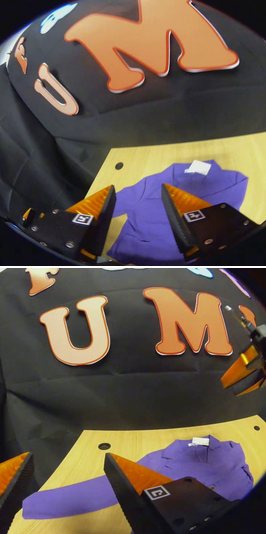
In terms of distance to the camera, which is greater: point (165, 478) or point (154, 368)? Use a full sentence. Of point (165, 478) and point (154, 368), the one farther from the camera is point (154, 368).
How far off is point (81, 285) from whoever took this picture? Use a full sentence. By my estimate, point (81, 285) is 495 millimetres from the camera.
I want the one farther from the camera, point (181, 359) or point (42, 406). Use a full sentence. Between point (42, 406) and point (181, 359), the one that lies farther from the camera is point (42, 406).
